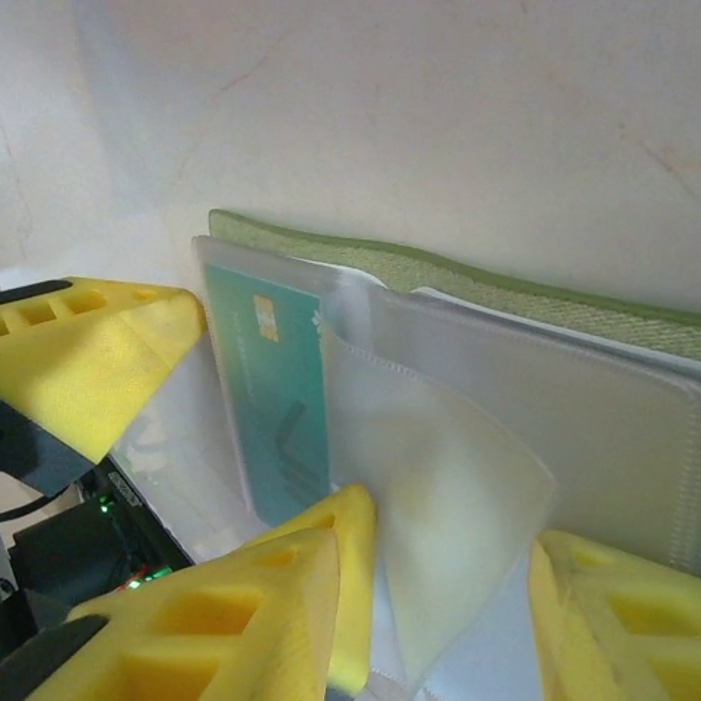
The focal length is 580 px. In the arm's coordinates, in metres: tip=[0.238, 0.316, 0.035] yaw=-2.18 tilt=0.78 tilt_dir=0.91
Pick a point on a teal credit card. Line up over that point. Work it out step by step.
Teal credit card: at (265, 322)
Spot straight below the gripper: (498, 507)
Offset right in the picture ≈ -0.070 m
Offset up in the picture ≈ 0.018 m
Picture right, in the arm's axes = (cos(yaw), sin(yaw)) = (cos(-2.18), sin(-2.18)) = (-0.572, -0.820)
Picture up, in the arm's axes = (-sin(yaw), cos(yaw)) = (0.820, -0.572)
Move = offset right × picture right + offset up × picture up = -0.070 × (-0.572, -0.820) + 0.018 × (0.820, -0.572) = (0.055, 0.047) m
Goal = tip + move = (0.238, 0.316) + (0.055, 0.047) = (0.293, 0.363) m
Distance to move = √(0.055² + 0.047²) = 0.072 m
Lined up before the move (within 0.02 m)? 0.072 ≥ 0.02, so no
